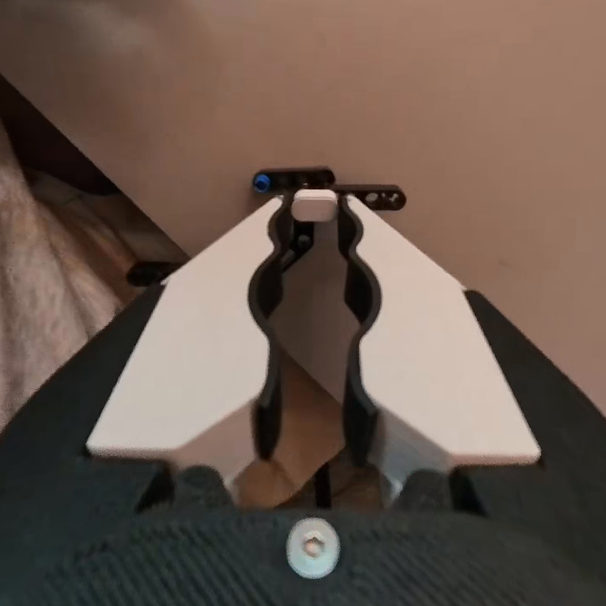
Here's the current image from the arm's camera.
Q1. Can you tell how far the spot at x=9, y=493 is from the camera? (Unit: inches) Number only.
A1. 2.5

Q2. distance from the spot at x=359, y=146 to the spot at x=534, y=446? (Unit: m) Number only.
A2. 0.130

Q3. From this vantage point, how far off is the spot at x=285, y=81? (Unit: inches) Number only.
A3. 6.2

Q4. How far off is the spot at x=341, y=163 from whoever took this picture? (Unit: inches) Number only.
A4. 6.7

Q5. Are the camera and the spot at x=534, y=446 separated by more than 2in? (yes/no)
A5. Yes

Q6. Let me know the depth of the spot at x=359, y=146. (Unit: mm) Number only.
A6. 168

